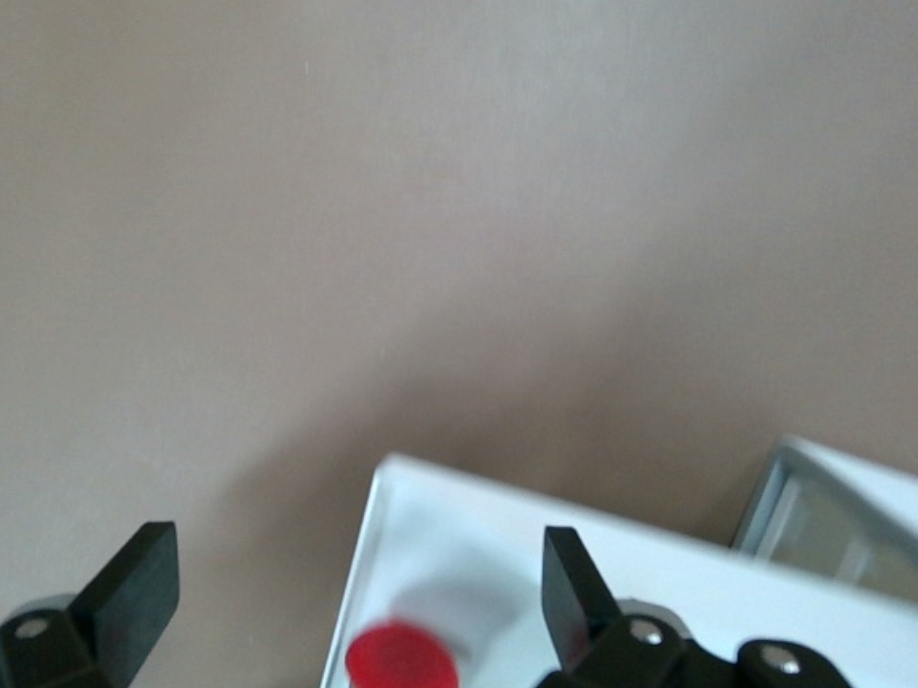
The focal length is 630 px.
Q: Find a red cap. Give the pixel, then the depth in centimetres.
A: 403,663, 20 cm
